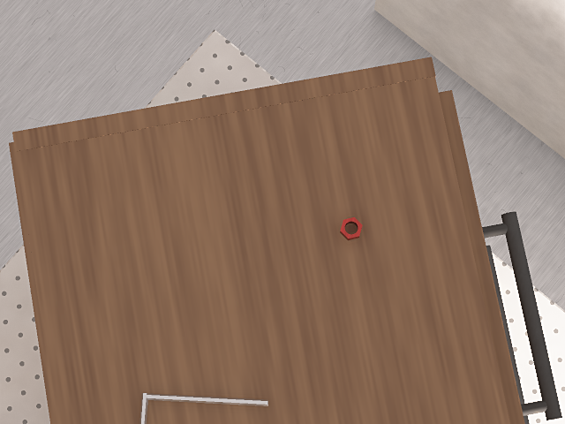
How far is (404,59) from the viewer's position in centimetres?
199.9

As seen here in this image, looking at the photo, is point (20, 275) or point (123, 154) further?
point (20, 275)

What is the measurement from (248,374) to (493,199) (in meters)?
1.12

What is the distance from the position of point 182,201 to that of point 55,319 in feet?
0.36

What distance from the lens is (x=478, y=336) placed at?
0.89m

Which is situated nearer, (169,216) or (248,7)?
(169,216)

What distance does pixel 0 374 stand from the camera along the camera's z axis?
1.28m

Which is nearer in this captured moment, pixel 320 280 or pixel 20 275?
pixel 320 280

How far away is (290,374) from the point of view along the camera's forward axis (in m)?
0.88

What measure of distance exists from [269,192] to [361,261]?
75 mm

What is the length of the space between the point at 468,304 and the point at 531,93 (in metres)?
1.00

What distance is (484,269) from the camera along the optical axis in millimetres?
912

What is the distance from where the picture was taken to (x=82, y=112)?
1.99 metres

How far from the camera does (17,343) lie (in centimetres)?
129.0

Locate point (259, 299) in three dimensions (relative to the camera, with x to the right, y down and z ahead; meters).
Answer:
(-0.014, 0.056, 0.893)

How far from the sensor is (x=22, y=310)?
4.253 ft

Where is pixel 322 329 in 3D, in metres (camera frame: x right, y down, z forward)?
(0.026, 0.075, 0.889)
